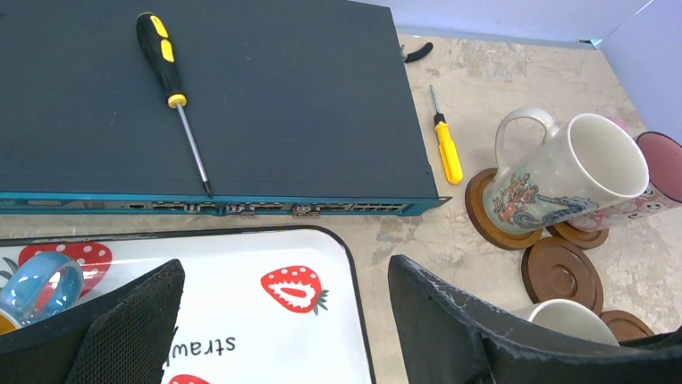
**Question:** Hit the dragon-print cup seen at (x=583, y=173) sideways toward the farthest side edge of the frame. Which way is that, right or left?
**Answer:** left

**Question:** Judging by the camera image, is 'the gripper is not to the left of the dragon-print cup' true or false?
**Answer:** false

